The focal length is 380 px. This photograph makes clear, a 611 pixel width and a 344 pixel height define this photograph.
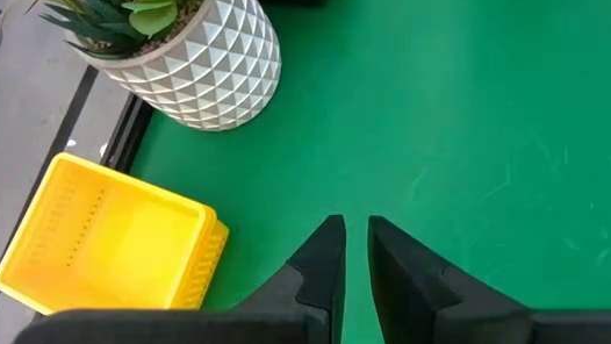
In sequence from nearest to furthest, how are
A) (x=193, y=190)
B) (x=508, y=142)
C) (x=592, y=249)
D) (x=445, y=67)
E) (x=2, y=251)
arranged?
(x=592, y=249)
(x=508, y=142)
(x=445, y=67)
(x=193, y=190)
(x=2, y=251)

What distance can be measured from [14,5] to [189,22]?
2.31m

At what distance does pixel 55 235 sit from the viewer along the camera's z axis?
325mm

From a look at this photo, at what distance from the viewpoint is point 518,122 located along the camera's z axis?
0.954 ft

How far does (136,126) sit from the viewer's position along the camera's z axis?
0.38m

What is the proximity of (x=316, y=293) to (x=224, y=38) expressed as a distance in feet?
0.79

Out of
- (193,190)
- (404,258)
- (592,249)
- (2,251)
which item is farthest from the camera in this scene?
(2,251)

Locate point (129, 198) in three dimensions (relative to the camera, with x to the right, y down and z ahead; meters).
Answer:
(-0.164, 0.024, 0.357)

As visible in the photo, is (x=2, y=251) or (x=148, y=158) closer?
(x=148, y=158)

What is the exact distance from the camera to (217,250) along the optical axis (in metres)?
0.32

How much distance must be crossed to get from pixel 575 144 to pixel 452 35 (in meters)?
0.14

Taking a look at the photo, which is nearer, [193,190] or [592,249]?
[592,249]

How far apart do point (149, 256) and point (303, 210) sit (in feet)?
0.48

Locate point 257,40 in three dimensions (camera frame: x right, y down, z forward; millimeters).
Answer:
(-38, -104, 299)

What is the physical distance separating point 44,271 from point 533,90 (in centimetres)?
43.1

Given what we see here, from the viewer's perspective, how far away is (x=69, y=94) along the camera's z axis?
165.9 centimetres

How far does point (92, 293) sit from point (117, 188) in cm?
9.3

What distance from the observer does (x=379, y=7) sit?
0.35 meters

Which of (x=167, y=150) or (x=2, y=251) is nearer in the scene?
(x=167, y=150)

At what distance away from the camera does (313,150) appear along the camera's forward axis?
1.097 feet

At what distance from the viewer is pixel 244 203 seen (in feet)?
1.11

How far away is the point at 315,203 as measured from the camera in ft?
1.05

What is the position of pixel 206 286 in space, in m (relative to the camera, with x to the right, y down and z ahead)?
(-0.084, 0.097, 0.322)
